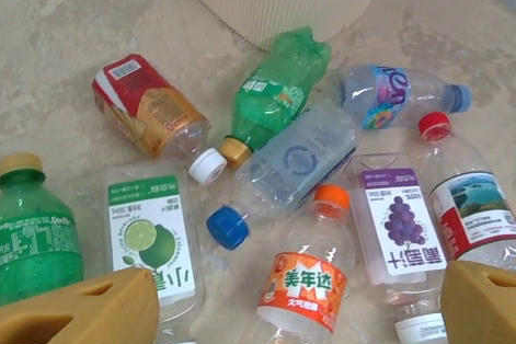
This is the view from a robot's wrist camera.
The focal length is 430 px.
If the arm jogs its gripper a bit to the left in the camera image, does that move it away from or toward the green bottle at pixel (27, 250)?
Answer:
toward
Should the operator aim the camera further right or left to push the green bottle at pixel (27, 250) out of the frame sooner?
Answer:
right
